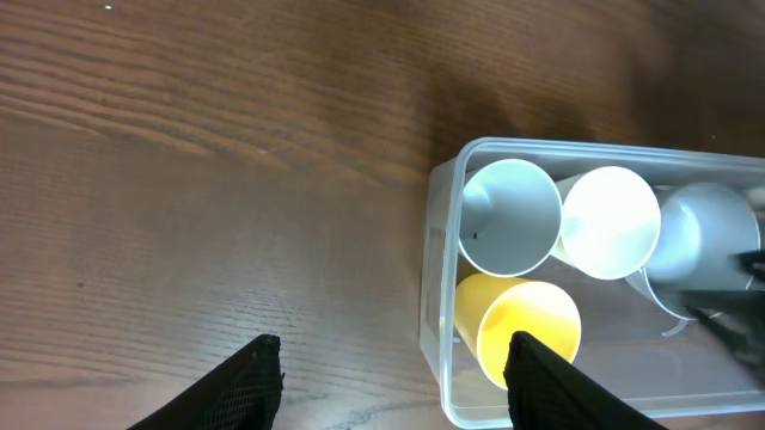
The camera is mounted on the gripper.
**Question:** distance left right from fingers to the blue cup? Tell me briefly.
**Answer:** Approximately 0.099 m right.

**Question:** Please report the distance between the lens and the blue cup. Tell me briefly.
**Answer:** Approximately 0.311 m.

